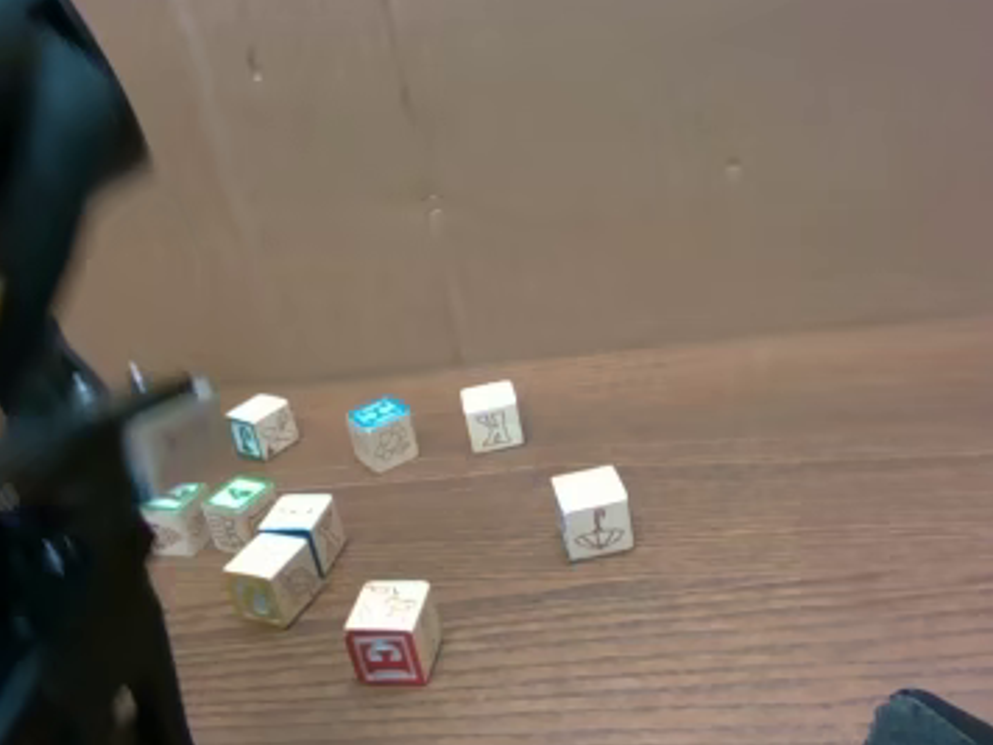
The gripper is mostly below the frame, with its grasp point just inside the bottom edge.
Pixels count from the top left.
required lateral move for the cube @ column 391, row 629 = left
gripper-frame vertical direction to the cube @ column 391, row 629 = down
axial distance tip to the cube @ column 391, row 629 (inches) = 8.5
